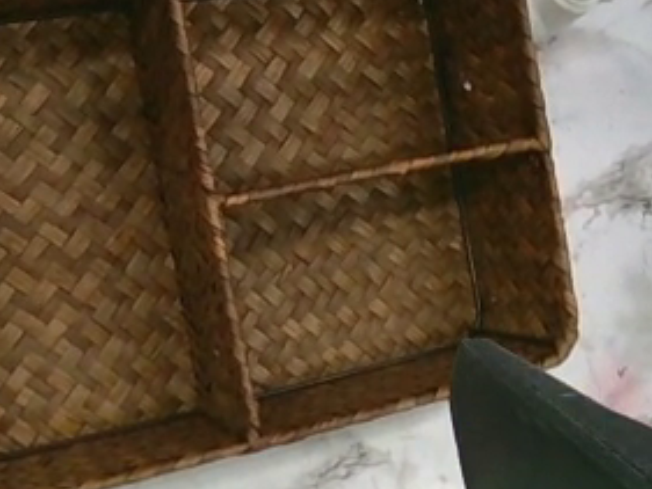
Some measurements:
(1) Estimate the camera's range to the point at x=170, y=202. Use metres. No need to be exact.
Solution: 0.39
(2) What's the distance from my viewpoint to the point at x=560, y=158? Use metres. No need to be exact.
Solution: 0.52
(3) Report the depth value at the point at x=22, y=151. Use metres. No need to be exact.
Solution: 0.38
(4) Estimate depth: the point at x=532, y=154. Use metres. No need to be exact.
Solution: 0.41
(5) The point at x=609, y=314 and the point at x=170, y=202: distance? Use metres. No need to be exact.
Solution: 0.25
(6) what is distance between the point at x=560, y=158 and the point at x=627, y=242
Use metres. No need to be exact.
Solution: 0.06
